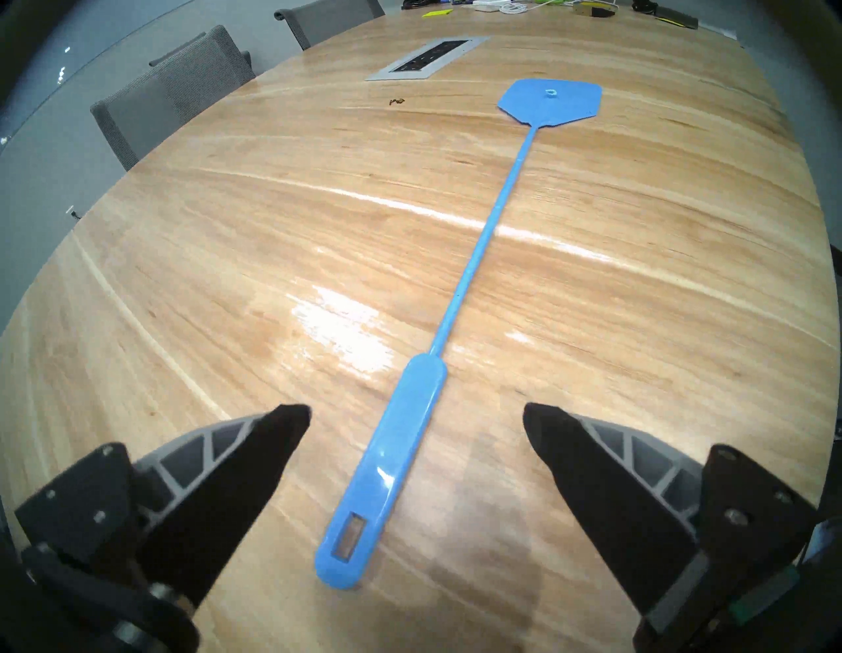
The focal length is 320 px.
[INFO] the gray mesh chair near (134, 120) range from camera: 67 cm
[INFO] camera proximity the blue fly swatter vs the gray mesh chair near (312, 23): the blue fly swatter
